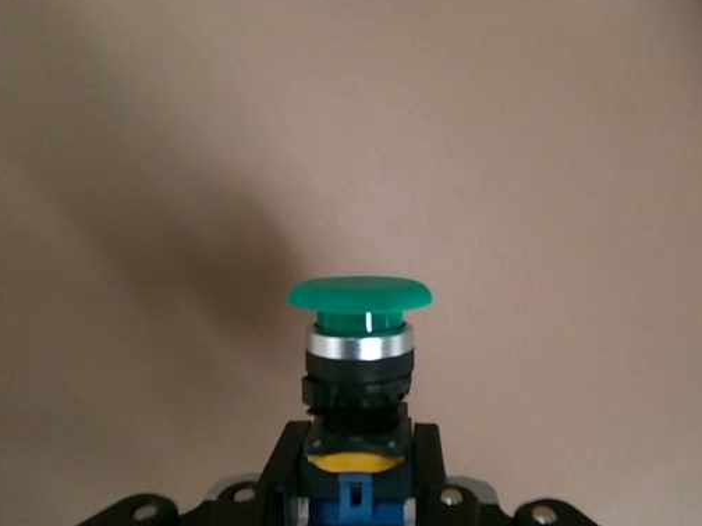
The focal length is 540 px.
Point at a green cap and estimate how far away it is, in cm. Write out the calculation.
Location: (364, 306)
Edge pixels: (294, 306), (424, 306)
Span in pixels = 424 − 294 = 130 px
Real span ≈ 3.5 cm
Distance = focal length × real span ÷ span in pixels = 540 × 3.5 ÷ 130 = 14.5 cm
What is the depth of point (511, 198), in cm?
32.8
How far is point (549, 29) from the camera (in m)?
0.320
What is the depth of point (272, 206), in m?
0.304
